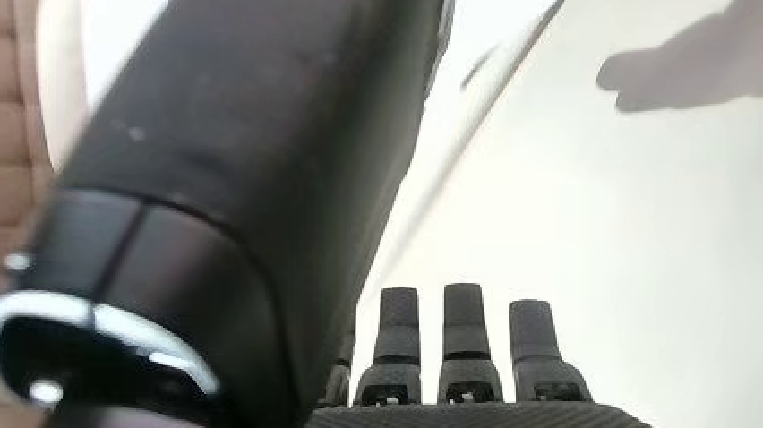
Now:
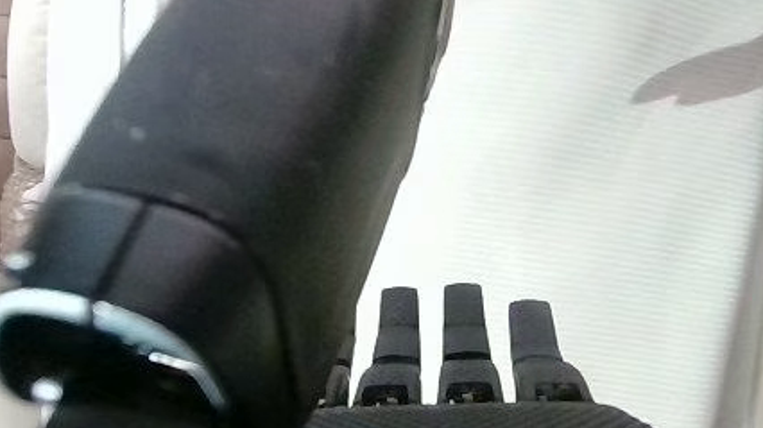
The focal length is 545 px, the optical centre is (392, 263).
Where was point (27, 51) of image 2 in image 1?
[57, 76]
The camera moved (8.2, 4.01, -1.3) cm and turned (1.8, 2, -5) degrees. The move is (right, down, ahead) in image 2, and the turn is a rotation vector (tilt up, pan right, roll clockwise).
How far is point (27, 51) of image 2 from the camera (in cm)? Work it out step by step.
In image 1: (57, 76)
Lens distortion: too large to triangulate
Depth by eye ≈ 182.2 cm
